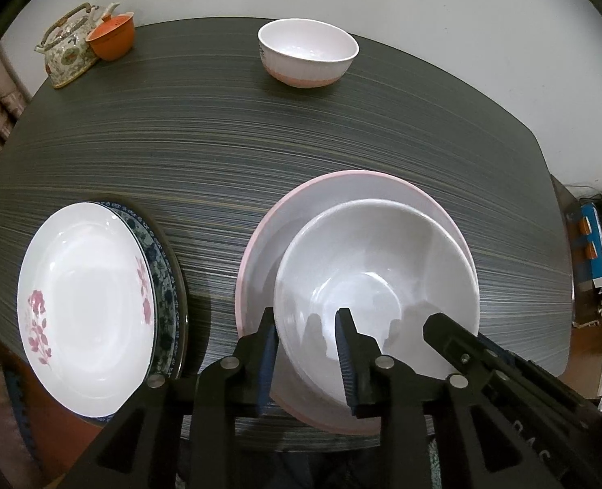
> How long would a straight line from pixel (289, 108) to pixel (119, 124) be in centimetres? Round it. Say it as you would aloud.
nineteen centimetres
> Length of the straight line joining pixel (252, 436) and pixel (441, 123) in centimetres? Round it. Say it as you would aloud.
forty centimetres
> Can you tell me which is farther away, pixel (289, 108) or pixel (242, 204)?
pixel (289, 108)
